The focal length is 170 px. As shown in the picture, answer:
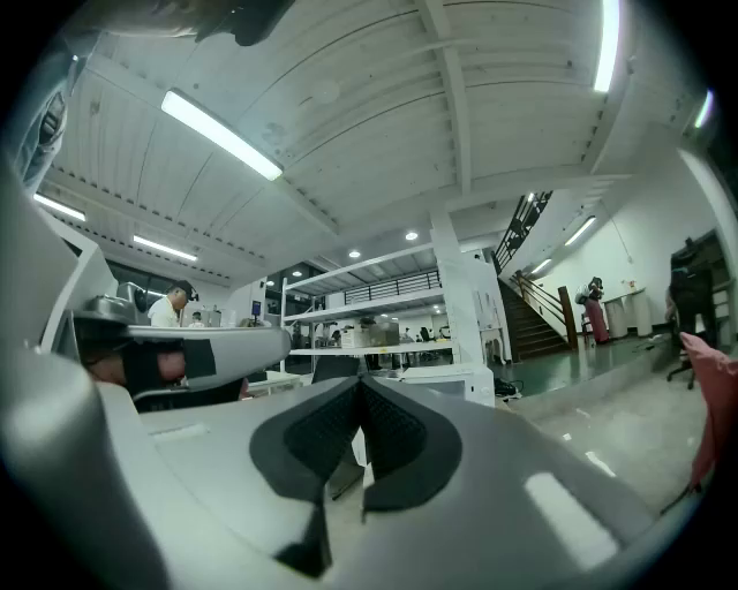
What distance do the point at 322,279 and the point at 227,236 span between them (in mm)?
2136

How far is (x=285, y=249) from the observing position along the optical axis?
3.183m

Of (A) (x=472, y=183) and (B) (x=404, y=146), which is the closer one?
(B) (x=404, y=146)

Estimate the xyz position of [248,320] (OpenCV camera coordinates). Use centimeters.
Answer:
(-330.1, 79.8, 429.5)

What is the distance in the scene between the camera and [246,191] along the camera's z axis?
5.680ft

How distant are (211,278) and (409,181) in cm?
503.4

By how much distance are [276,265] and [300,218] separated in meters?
1.430

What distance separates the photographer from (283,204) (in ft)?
6.833

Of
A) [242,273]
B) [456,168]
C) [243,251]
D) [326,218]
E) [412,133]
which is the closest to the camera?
[412,133]

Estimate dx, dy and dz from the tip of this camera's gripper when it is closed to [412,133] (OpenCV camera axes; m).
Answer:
(0.448, -1.598, 1.198)

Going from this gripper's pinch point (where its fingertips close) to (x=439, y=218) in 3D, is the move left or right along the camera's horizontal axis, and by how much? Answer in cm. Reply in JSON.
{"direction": "right", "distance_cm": 89.1}

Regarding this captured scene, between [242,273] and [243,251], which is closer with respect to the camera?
[243,251]

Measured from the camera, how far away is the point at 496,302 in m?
3.097

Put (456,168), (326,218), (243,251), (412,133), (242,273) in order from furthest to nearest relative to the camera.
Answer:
(242,273) > (243,251) > (326,218) > (456,168) > (412,133)

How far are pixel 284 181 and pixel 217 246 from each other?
2.041 m

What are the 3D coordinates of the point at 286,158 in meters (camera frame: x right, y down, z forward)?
(-0.822, -1.379, 1.433)

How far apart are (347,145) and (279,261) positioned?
261.4cm

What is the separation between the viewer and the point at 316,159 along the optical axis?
59.94 inches

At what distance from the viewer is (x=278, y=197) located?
1.944 meters

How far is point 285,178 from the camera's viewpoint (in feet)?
5.496

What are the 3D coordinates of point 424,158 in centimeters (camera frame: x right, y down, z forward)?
(64.3, -148.0, 158.8)

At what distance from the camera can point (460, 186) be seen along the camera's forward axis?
1841 mm

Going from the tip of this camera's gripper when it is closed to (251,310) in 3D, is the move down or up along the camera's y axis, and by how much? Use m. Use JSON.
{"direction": "down", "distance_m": 0.490}

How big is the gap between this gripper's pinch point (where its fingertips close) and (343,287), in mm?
2318

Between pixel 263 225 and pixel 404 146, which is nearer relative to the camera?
pixel 404 146

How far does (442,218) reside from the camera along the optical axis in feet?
6.248

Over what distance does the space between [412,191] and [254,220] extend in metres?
2.328
